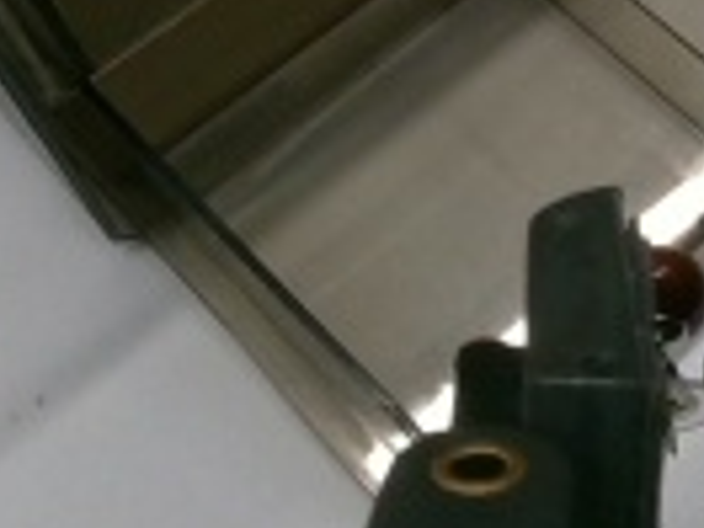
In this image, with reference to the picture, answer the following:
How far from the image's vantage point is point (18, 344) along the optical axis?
0.610 ft

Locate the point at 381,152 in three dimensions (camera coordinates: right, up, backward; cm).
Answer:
(0.5, 1.8, -19.0)

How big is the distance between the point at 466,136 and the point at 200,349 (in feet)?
0.18

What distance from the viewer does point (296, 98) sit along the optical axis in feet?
0.62

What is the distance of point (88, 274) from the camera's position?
189 mm

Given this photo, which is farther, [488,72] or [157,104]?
[488,72]

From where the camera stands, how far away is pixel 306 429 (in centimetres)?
17.4

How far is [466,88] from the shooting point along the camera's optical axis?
0.633 ft

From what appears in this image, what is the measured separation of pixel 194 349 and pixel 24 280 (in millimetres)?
30

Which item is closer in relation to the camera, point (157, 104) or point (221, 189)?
point (157, 104)

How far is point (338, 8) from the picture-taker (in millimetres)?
180

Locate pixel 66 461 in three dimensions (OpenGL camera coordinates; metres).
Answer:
(-0.040, -0.028, -0.177)

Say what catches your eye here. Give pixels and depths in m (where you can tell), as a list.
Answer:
- small dark red round bead (680,290)
- open drawer (541,82): 0.192 m

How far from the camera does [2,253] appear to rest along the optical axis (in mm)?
193

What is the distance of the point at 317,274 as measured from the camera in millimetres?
183

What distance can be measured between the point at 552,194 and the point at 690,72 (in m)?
0.03
